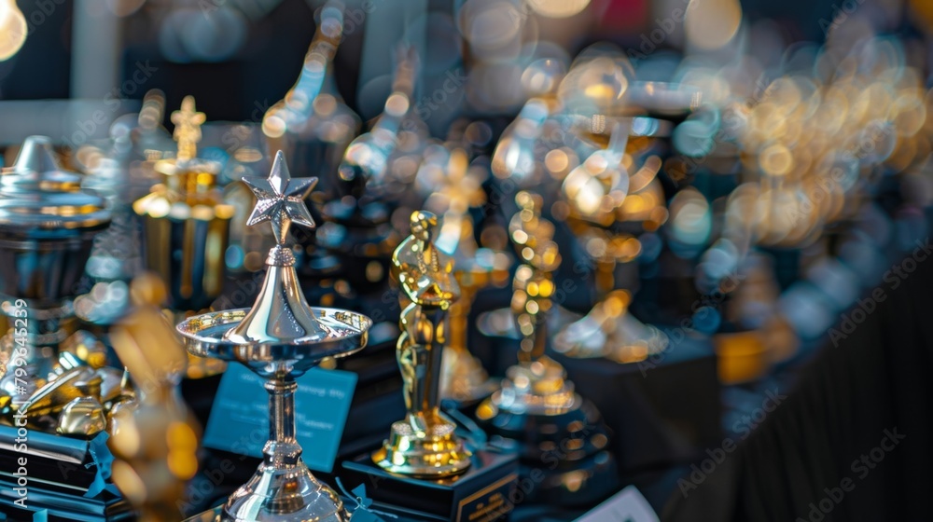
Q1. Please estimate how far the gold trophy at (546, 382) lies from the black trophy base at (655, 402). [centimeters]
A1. ~11.3 cm

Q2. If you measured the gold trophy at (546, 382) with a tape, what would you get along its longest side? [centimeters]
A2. ~24.2 cm

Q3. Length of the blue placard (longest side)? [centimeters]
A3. ~9.5 cm

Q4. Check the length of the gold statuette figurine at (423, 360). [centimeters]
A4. ~17.8 cm

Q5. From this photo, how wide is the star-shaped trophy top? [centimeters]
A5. ~5.1 cm

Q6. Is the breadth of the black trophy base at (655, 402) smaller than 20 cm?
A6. yes

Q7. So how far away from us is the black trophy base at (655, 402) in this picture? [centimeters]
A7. ~118.9 cm

